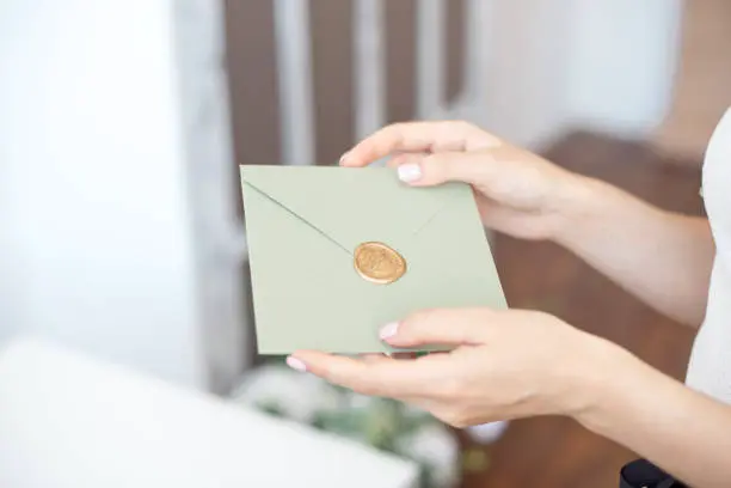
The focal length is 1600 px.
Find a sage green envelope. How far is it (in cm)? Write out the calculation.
Location: (326, 242)
Edge pixels: (250, 256), (489, 254)
Size in the image = sqrt((489 - 250)**2 + (256 - 254)**2) = 239 px
Real size ~ 12.6 cm
Depth = focal length * real size / size in the image = 1600 * 12.6 / 239 = 84.4 cm
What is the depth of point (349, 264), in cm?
83.1
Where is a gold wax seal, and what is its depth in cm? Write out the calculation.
Location: (379, 263)
Edge pixels: (354, 254), (405, 272)
Size in the image = sqrt((405 - 354)**2 + (272 - 254)**2) = 54 px
Real size ~ 2.8 cm
Depth = focal length * real size / size in the image = 1600 * 2.8 / 54 = 83.0 cm
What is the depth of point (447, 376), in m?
0.771
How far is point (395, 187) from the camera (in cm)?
89.6
